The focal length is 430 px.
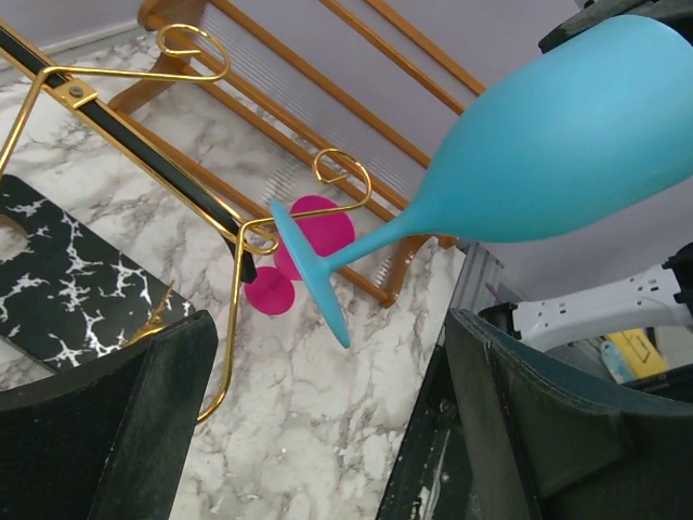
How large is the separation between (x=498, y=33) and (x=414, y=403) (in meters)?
0.542

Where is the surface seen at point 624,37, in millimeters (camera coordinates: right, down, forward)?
(106, -88, 162)

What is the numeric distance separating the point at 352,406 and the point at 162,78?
1.458ft

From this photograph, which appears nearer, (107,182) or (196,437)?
(196,437)

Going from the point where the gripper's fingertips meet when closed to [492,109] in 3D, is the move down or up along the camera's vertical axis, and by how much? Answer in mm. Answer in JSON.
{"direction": "up", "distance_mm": 83}

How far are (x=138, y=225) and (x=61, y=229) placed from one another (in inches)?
3.45

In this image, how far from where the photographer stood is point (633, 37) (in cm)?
16.0

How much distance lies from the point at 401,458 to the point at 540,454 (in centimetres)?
54.3

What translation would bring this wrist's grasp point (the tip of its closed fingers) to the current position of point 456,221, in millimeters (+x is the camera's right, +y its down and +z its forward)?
(54, -38, 39)

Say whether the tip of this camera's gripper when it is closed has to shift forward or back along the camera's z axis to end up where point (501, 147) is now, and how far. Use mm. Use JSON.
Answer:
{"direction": "forward", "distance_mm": 20}

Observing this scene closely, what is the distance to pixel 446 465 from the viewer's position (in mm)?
600

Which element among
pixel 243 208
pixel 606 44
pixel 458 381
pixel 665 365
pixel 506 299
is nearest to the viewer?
pixel 458 381

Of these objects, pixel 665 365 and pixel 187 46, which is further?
pixel 665 365

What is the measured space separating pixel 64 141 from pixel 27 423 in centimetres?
60.7

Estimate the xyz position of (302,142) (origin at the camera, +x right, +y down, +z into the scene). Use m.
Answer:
(-0.087, -0.224, 0.770)

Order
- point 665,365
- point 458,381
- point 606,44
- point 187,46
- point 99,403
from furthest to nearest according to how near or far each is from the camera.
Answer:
point 665,365, point 187,46, point 606,44, point 458,381, point 99,403

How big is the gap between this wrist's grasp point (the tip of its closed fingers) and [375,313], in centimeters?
52.9

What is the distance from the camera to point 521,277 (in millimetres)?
921

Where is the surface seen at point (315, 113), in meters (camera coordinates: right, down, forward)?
(-0.055, -0.240, 0.667)

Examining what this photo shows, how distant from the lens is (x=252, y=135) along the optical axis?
722 millimetres

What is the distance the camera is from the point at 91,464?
0.077m

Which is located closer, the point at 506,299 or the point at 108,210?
the point at 108,210

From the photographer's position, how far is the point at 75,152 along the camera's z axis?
54.3 cm

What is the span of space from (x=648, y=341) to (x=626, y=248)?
1.363 ft

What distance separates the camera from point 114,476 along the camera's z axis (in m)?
0.084

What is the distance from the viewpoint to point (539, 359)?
0.096 meters

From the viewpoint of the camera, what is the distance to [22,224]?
0.449 metres
